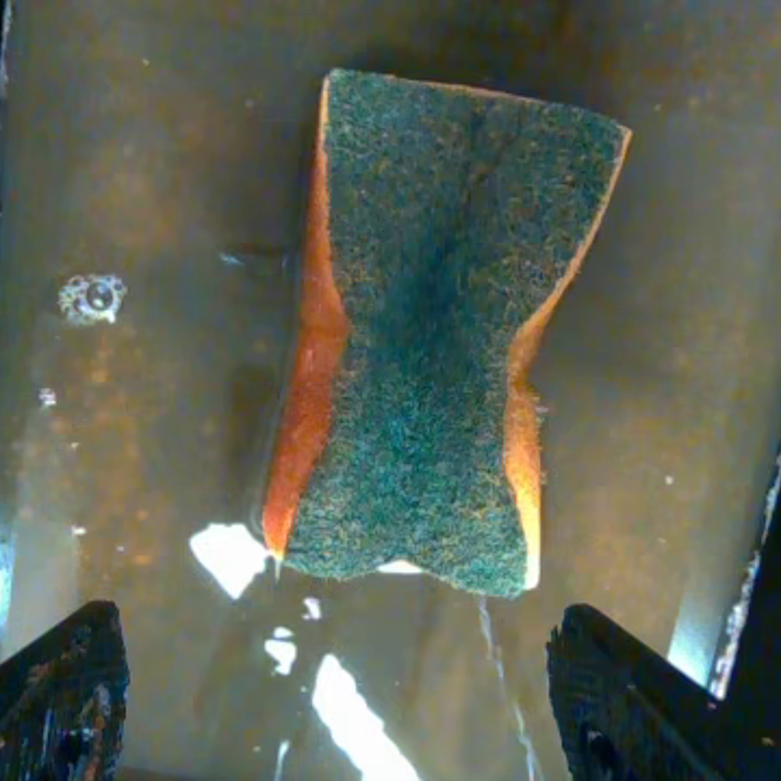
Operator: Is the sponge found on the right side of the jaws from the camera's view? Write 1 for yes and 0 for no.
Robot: 1
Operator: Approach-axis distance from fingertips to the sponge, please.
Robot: ~47 millimeters
